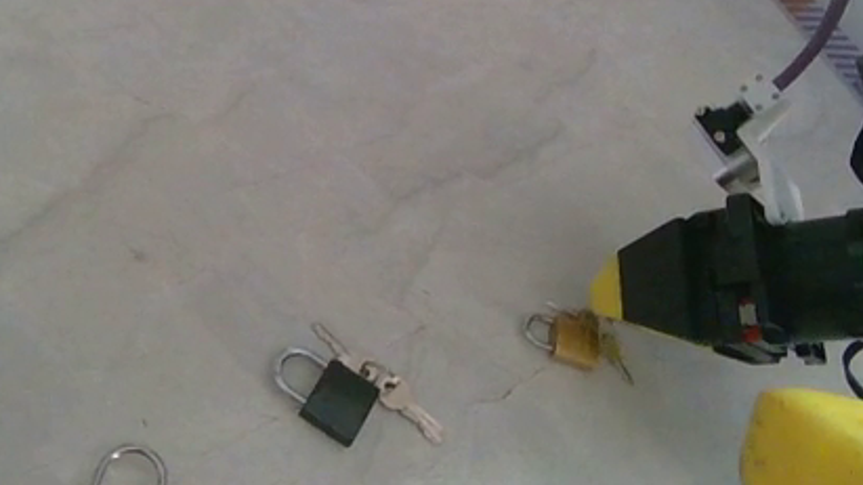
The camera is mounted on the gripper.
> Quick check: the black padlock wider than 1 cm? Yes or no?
Yes
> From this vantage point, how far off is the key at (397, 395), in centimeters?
Approx. 40.5 cm
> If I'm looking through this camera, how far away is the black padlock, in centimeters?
Approx. 38.5 cm
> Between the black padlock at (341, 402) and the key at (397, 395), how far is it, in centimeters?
Approx. 3.4 cm
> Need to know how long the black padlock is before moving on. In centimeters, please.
Approx. 5.0 cm
